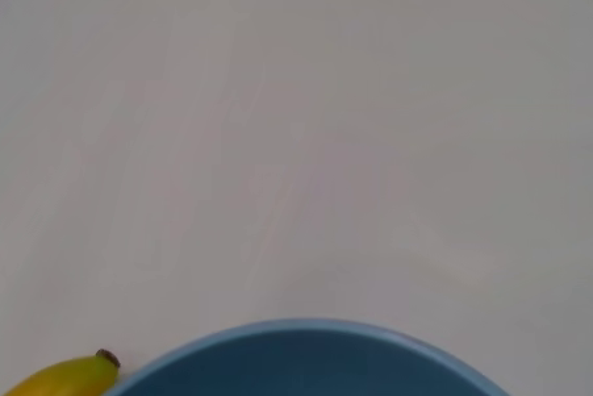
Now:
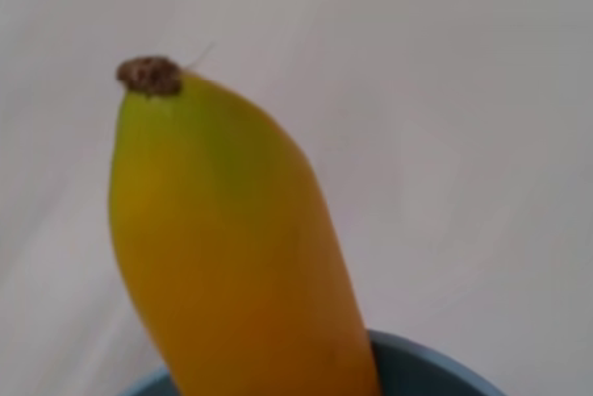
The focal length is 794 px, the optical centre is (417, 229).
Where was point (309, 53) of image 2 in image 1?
[203, 155]
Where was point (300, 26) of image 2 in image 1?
[195, 136]
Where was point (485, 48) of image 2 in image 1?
[341, 128]
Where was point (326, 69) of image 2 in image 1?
[217, 165]
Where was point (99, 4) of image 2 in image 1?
[33, 146]
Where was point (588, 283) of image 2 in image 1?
[429, 296]
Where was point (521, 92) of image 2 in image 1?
[370, 158]
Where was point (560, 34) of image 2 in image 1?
[398, 109]
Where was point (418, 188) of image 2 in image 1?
[294, 246]
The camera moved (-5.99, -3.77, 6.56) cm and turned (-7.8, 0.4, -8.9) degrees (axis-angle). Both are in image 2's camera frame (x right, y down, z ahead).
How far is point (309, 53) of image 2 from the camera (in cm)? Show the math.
Match in image 1: (203, 155)
Lens distortion: small
Corrected for the turn = (203, 155) rotated by (7.8, -0.4, 8.9) degrees = (215, 10)
Parallax in x = 215 - 309 = -94 px
Pixels from centre = 215 - 417 = -202 px
Depth = (focal length * move right - pixels from centre * move ahead) / parallax = (794 * (-5.99) - (-202) * 6.56) / (-94) = (-4756.06 - (-1325.12)) / (-94) = -3430.94 / (-94) = 36.5 cm
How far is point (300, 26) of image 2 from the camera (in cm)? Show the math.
Match in image 1: (195, 136)
Lens distortion: small
Corrected for the turn = (195, 136) rotated by (7.8, -0.4, 8.9) degrees = (209, -11)
Parallax in x = 209 - 300 = -91 px
Pixels from centre = 209 - 417 = -208 px
Depth = (focal length * move right - pixels from centre * move ahead) / parallax = (794 * (-5.99) - (-208) * 6.56) / (-91) = (-4756.06 - (-1364.48)) / (-91) = -3391.58 / (-91) = 37.3 cm
